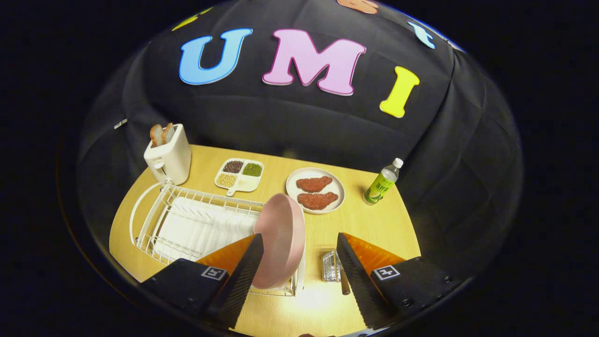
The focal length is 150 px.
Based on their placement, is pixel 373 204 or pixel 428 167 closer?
pixel 373 204

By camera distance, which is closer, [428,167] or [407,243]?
[407,243]

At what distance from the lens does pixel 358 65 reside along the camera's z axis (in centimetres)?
41.5

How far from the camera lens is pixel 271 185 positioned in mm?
522

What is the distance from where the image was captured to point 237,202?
14.27 inches

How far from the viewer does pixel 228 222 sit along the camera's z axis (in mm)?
370

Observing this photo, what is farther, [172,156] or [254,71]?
[254,71]

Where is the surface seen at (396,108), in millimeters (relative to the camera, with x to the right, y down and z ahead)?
(443, -361, 563)

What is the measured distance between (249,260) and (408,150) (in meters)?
1.001

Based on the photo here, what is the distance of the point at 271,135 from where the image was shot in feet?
2.103

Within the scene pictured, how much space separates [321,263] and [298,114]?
59.4 centimetres

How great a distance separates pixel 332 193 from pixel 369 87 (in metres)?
0.514

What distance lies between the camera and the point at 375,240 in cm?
40.1

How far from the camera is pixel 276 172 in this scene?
0.581 m

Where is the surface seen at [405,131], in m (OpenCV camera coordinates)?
(0.561, -0.272, 0.668)

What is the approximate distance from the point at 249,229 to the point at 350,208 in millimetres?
332

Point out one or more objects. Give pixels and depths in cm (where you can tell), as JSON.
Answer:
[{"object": "small wire basket", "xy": [331, 266]}, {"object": "pink plate", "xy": [280, 239]}, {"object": "wooden table", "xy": [374, 224], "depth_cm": 45.4}, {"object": "white toaster", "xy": [168, 157]}, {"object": "green bottle", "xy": [381, 185], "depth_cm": 45.2}, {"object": "spoon", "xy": [345, 283]}]

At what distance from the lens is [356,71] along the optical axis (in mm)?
435
